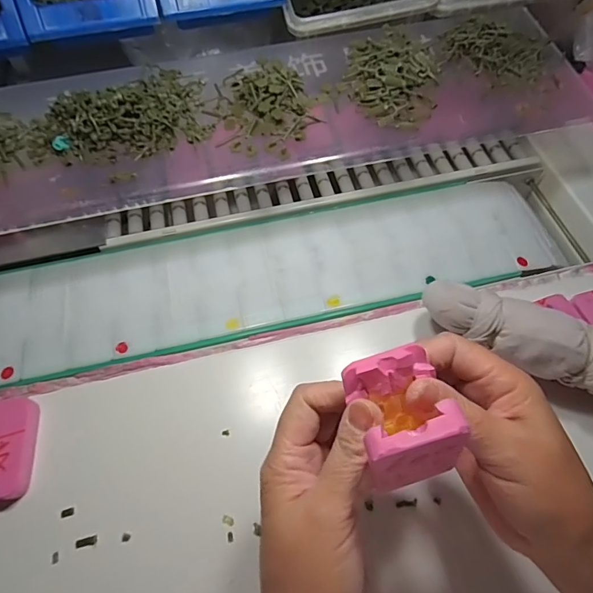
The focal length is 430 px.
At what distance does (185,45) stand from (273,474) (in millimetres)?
462

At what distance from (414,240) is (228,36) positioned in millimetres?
330

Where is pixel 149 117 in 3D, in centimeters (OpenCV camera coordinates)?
(-12.5, -15.2, 35.6)

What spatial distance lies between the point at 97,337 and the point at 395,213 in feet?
1.005

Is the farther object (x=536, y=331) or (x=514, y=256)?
(x=514, y=256)

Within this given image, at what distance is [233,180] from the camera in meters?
0.352

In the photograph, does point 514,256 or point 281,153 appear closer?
point 281,153

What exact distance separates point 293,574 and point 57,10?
485mm

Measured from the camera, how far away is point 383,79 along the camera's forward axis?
1.241 feet

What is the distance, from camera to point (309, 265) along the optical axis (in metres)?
0.418

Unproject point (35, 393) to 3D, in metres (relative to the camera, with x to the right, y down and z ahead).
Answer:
(-0.220, 0.081, 0.371)

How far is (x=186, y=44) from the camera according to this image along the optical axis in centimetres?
47.2

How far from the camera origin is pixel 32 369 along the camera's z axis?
37.5cm

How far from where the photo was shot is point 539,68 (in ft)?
1.288

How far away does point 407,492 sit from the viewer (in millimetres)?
335

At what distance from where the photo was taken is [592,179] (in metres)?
0.487

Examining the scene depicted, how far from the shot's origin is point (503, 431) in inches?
8.63

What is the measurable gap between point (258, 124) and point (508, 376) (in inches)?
10.96

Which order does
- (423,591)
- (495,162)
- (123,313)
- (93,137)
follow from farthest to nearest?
(495,162) → (123,313) → (93,137) → (423,591)

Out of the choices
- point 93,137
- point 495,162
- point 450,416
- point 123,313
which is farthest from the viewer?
point 495,162

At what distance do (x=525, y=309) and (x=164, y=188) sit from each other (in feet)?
0.991

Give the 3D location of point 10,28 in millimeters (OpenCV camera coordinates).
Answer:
(-268, -251, 386)

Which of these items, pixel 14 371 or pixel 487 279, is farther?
pixel 487 279
